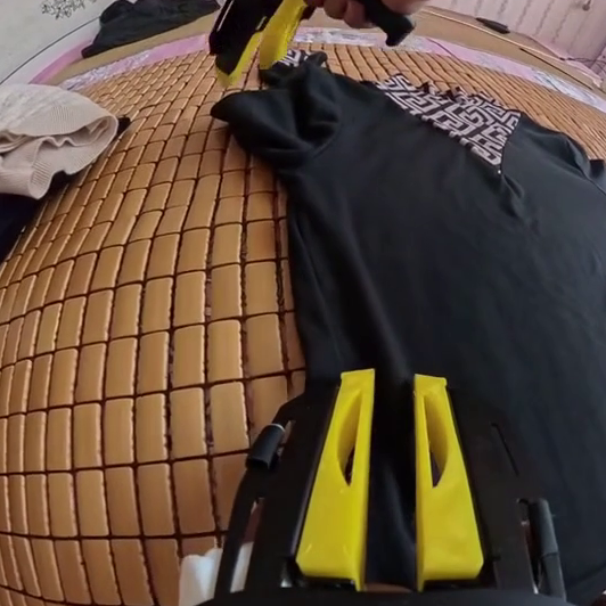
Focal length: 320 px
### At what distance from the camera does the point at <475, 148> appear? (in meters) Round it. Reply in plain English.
About 0.30 m.

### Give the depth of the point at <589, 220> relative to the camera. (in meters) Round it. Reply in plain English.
Estimated at 0.25 m.

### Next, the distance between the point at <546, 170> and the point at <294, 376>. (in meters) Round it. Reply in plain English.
Estimated: 0.38 m.

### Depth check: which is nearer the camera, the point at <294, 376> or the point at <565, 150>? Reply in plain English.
The point at <294, 376>, it seems.

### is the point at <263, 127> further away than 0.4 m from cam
No.

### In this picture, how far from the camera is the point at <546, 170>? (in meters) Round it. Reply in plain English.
Estimated at 0.30 m.

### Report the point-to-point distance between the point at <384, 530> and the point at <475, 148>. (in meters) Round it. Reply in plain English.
About 0.37 m apart.

